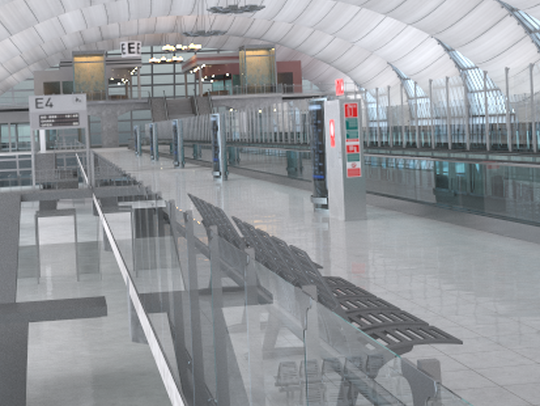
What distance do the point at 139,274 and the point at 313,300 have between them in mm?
7566

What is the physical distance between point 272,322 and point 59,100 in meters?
29.3

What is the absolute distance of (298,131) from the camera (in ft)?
114

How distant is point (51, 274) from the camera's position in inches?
2154

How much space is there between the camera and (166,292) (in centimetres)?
722

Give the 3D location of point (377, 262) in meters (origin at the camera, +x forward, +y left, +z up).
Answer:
(12.13, -1.11, -0.61)

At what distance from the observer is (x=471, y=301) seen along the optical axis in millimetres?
9292

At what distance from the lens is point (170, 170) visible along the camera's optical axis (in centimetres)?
4245

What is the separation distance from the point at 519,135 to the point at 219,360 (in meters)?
13.7

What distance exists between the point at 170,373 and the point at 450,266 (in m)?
4.77

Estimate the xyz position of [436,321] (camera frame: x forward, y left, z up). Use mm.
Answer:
(8482, -1203, -852)

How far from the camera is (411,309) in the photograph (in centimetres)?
905

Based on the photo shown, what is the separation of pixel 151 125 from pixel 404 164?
4011 centimetres

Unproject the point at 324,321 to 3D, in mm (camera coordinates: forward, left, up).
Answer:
(2646, -124, -266)

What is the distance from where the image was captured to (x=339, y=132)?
56.9 ft

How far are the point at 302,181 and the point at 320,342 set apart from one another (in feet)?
77.4

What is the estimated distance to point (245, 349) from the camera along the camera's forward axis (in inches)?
155

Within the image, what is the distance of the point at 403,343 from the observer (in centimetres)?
530
